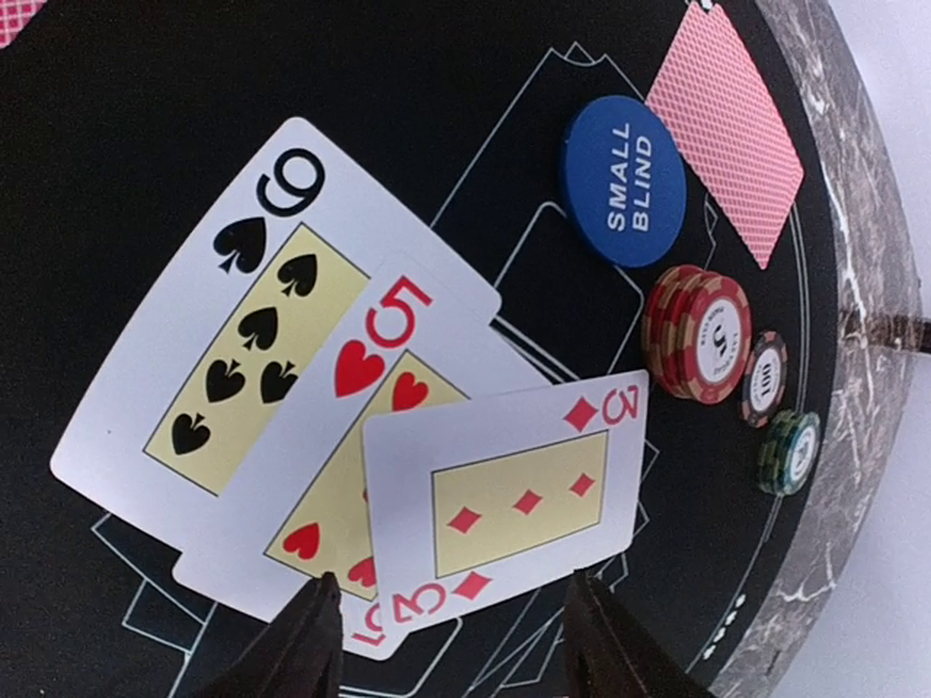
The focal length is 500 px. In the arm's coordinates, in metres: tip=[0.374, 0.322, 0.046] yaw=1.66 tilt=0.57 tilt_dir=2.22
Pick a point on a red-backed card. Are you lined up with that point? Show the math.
Red-backed card: at (709, 95)
Going straight down, the gripper lands at: (406, 549)
Error right in the image: about 0.113 m
Error up in the image: about 0.130 m
Image right, in the arm's axes = (cos(yaw), sin(yaw)) = (cos(1.66), sin(1.66)) = (-0.089, 0.996)
Image up, in the arm's axes = (-sin(yaw), cos(yaw)) = (-0.996, -0.089)
Move = error right * image right + error up * image up = 0.113 * (-0.089, 0.996) + 0.130 * (-0.996, -0.089) = (-0.140, 0.101) m
Goal = tip + move = (0.374, 0.322) + (-0.140, 0.101) = (0.234, 0.423) m
Distance to move = sqrt((-0.140)^2 + 0.101^2) = 0.173 m
Lined up (within 0.02 m)? 0.173 >= 0.02, so no
